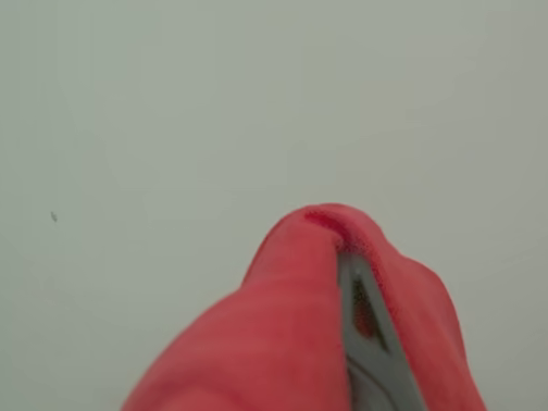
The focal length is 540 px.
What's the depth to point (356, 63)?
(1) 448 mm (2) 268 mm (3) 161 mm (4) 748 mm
(1)
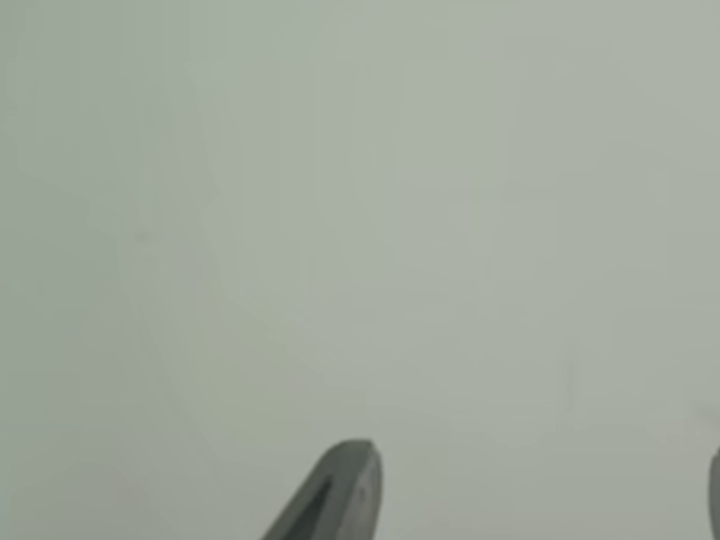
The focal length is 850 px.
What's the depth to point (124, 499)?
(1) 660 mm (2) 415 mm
(1)
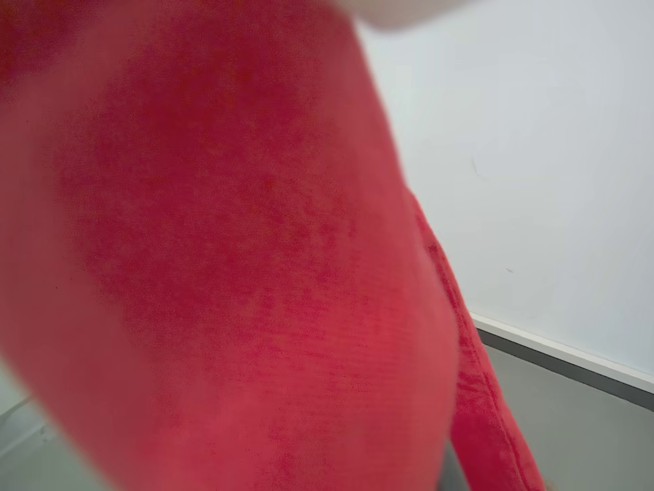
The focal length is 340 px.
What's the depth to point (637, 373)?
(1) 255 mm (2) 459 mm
(2)
